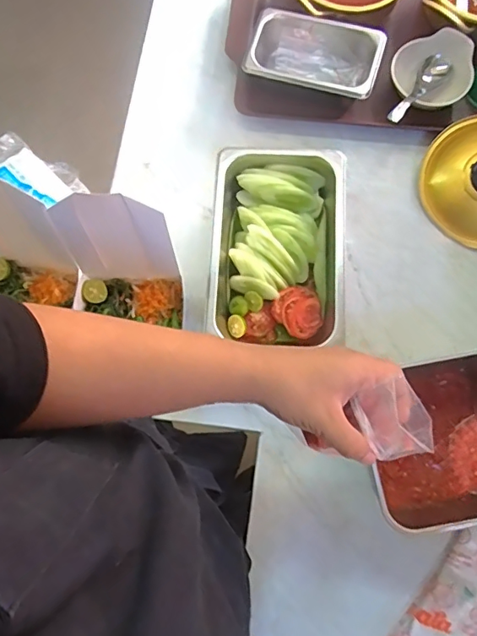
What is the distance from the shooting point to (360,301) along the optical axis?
62.4cm

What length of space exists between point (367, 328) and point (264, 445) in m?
0.190

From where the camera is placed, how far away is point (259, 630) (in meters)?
0.573

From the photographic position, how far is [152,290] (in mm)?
616

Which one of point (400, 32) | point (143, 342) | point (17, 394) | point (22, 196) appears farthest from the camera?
point (400, 32)

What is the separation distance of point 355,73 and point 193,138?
0.795 ft

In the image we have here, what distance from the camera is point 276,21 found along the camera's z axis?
2.135 feet

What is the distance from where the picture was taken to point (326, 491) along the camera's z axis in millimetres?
592

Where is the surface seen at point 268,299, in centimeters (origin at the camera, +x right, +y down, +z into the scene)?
(3.7, -2.4, 61.3)

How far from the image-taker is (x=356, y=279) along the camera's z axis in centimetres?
63.1

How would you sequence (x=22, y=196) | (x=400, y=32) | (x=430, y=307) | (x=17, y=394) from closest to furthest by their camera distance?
(x=17, y=394) < (x=22, y=196) < (x=430, y=307) < (x=400, y=32)

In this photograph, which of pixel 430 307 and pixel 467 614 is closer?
pixel 467 614

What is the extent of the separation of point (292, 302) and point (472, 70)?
1.289 ft

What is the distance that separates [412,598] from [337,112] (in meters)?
0.610

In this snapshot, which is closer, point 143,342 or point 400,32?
point 143,342

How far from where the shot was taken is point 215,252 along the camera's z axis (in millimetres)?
586

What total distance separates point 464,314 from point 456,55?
1.143ft

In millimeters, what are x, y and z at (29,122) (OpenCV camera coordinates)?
(-318, -297, 750)

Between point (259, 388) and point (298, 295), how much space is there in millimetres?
246

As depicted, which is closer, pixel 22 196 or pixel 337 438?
pixel 337 438

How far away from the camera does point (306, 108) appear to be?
68.4 cm

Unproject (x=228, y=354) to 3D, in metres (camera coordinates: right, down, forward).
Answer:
(-0.007, 0.027, 0.377)

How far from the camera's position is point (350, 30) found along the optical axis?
632 mm
